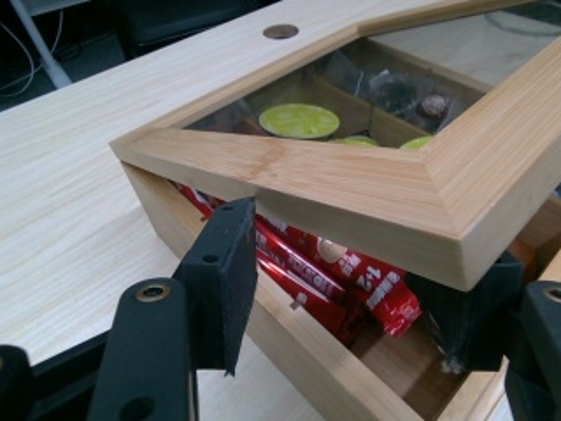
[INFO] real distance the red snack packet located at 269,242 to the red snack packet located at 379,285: 5.9 centimetres
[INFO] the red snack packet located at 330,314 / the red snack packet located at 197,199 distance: 9.9 centimetres
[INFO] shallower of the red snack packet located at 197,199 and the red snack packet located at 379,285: the red snack packet located at 379,285
